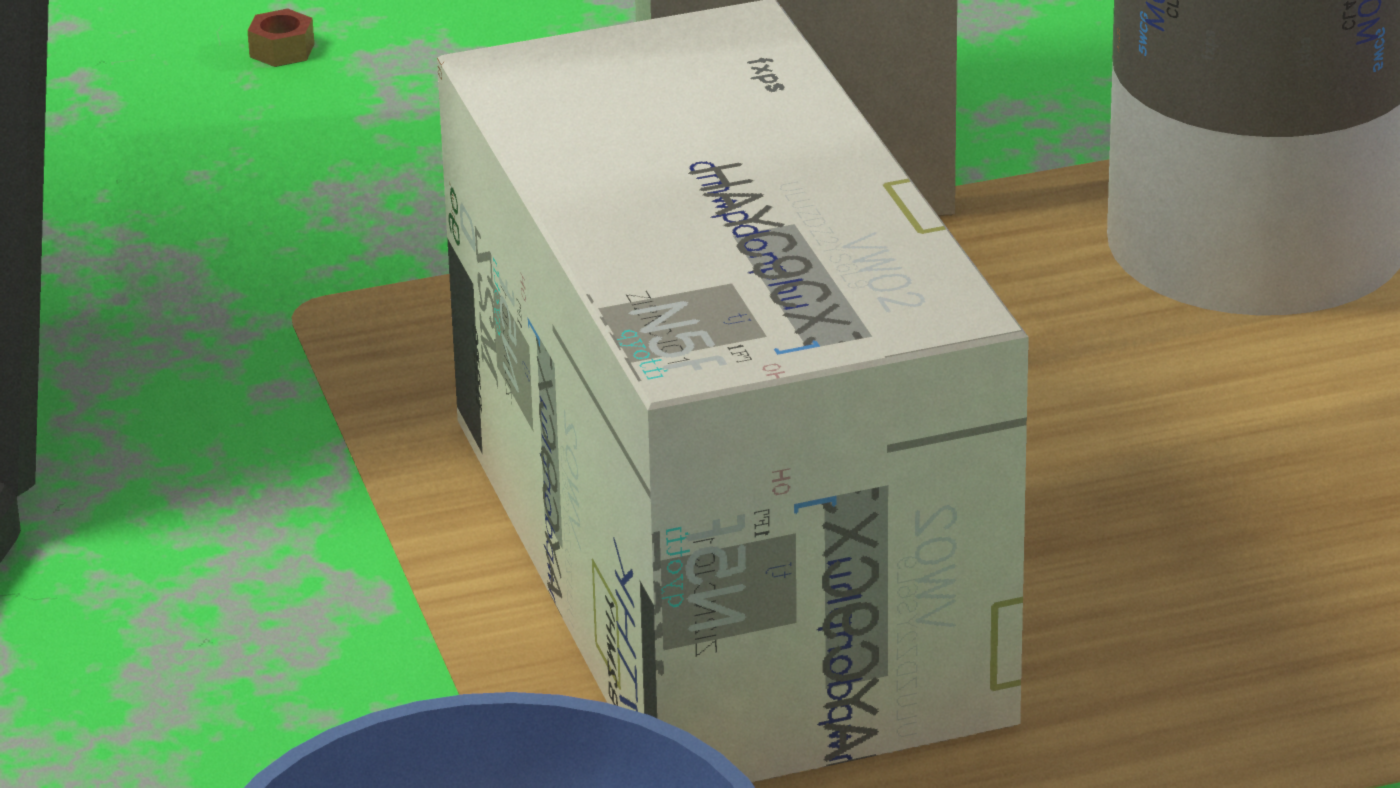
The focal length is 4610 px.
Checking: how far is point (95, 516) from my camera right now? Looks like 0.853 m.
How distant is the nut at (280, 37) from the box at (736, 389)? Somewhere around 0.287 m.
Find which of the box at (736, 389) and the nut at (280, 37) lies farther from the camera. The nut lies farther out.
